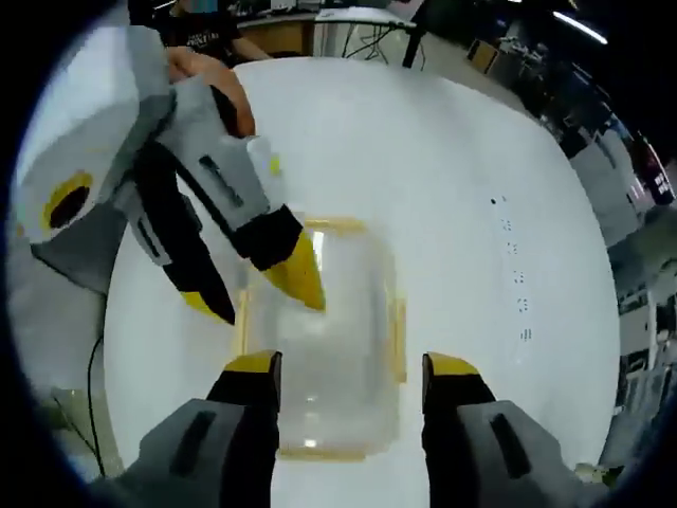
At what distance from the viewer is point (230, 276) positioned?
0.718ft

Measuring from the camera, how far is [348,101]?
35.2cm

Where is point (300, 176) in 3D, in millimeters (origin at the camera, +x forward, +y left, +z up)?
(274, 60, 106)

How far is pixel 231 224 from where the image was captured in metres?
0.081

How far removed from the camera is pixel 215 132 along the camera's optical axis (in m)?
0.057

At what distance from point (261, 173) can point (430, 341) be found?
0.729 ft

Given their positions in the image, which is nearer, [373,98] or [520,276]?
[520,276]

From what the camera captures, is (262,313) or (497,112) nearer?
(262,313)

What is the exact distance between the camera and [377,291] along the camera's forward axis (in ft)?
0.757

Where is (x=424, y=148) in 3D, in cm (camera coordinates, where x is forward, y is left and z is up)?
(32.1, -12.7, 17.9)

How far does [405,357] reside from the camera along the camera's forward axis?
0.208m

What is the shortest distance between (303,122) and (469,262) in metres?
0.329

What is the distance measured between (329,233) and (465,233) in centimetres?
18.0

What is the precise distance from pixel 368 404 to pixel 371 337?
0.236 feet

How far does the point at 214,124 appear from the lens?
0.055 meters

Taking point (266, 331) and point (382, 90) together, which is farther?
point (382, 90)

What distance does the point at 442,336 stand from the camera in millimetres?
219
